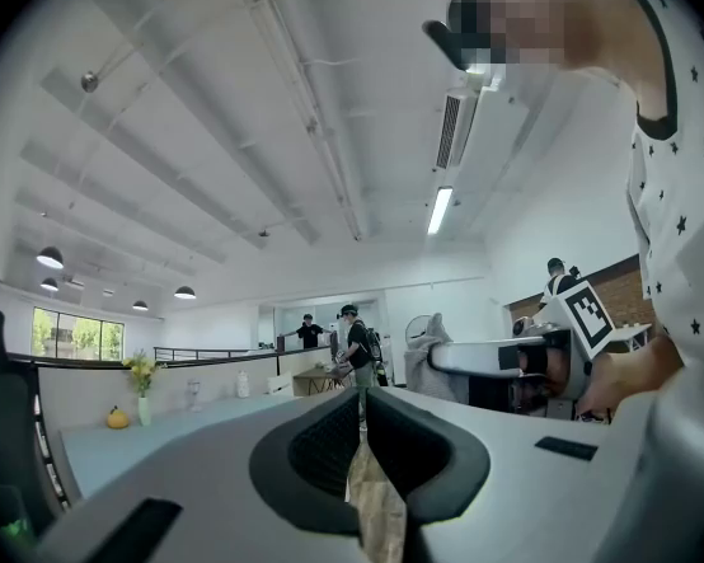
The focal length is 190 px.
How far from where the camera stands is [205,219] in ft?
11.65

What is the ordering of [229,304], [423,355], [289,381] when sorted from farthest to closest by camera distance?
[229,304] > [289,381] > [423,355]

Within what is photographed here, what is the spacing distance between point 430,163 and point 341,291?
3.15 m

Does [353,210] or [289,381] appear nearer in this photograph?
[289,381]

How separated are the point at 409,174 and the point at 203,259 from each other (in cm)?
566.9

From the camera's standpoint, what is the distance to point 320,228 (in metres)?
4.45

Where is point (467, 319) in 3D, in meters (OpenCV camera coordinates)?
(2.462, 0.799, 3.680)

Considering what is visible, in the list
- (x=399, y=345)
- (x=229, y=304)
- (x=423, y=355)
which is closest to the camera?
(x=423, y=355)

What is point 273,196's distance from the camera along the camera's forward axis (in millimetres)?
3173

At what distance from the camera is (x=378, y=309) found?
4414mm

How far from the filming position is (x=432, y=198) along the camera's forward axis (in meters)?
3.32

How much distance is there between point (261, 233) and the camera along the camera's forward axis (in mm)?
3031

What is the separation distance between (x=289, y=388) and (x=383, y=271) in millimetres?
3305

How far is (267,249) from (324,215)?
2.21 meters

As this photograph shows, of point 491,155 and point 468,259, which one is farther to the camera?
point 468,259

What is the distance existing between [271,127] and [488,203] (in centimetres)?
377.1

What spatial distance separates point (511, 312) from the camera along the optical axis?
3.32 m

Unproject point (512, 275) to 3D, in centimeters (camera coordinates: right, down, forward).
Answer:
(311.1, -16.2, 306.7)

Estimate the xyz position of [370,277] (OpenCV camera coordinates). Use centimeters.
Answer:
(42.3, -9.1, 440.1)

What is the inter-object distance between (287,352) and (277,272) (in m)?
3.32

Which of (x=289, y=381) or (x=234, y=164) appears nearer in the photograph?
(x=289, y=381)

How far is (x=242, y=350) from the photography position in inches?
178.45

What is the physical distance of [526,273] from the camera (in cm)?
267.2
